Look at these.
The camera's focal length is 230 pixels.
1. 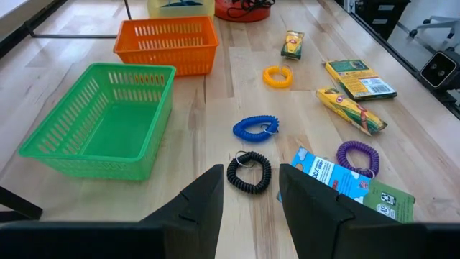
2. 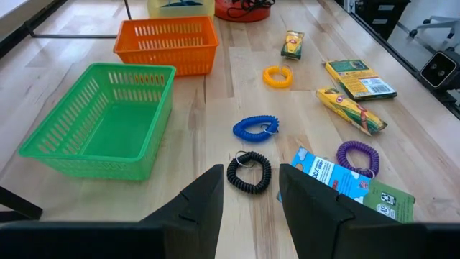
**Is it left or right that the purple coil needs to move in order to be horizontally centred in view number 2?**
left

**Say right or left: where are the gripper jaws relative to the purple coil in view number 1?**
left

